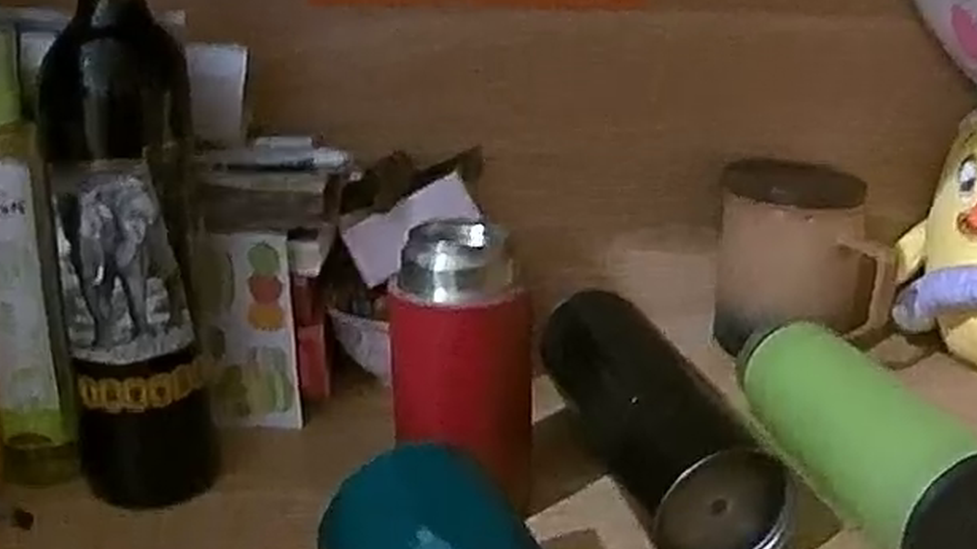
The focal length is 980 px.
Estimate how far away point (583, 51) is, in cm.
58.9
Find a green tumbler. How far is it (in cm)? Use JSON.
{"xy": [890, 460], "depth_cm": 38.6}
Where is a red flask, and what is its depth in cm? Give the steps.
Location: (457, 295)
Edges: (392, 365), (530, 365)
Size in the image = 530 - 392 = 138 px
True size ≈ 5.7 cm
Depth = focal length × true size / size in the image = 980 × 5.7 / 138 = 40.5 cm
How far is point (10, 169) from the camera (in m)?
0.36
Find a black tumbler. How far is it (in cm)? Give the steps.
Location: (713, 497)
Edges: (608, 470), (720, 396)
Size in the image = √((720 - 608)² + (470 - 396)²) = 134 px
True size ≈ 5.7 cm
Depth = focal length × true size / size in the image = 980 × 5.7 / 134 = 41.7 cm
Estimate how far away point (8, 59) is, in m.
0.36
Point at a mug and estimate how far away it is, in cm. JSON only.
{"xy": [793, 223], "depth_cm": 55.9}
